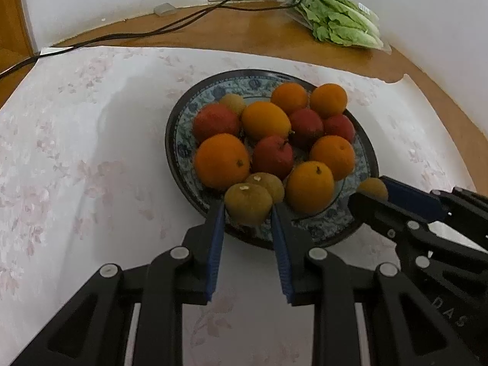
Question: A gripper starting at the camera moves straight at a fixed speed. Which of the kiwi-like fruit at column 247, row 201 or the brown-green fruit at column 232, row 101 takes less time to reach?
Answer: the kiwi-like fruit

Question: If the brown-green fruit at column 232, row 101 were perfectly sharp in this shot, would any blur on the kiwi-like fruit at column 247, row 201 come from it being in front of the focus or behind the focus?
Answer: in front of the focus

Question: Which border of the frame, right or left, lies nearest the patterned plate at column 332, row 224?
Answer: right

